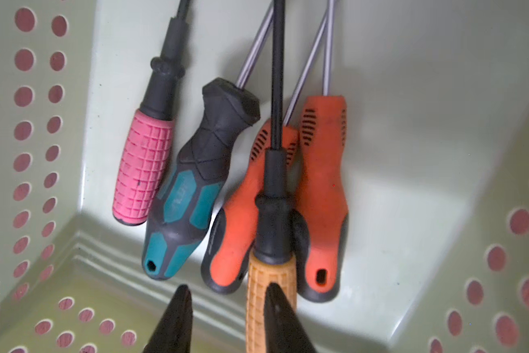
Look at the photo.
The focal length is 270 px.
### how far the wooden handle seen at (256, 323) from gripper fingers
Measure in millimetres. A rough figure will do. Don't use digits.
Twenty-two millimetres

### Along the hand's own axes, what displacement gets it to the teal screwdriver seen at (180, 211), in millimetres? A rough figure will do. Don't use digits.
Left: twenty-five millimetres / up: eight millimetres / forward: thirty-six millimetres

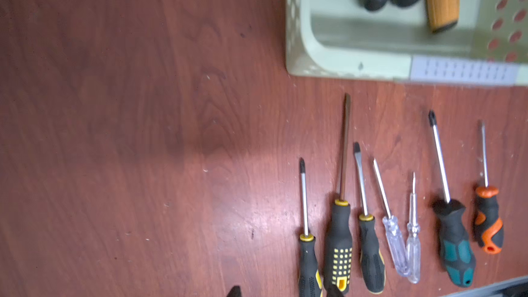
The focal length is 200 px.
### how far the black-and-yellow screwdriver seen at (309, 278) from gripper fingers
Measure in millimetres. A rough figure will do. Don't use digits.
One hundred thirty millimetres

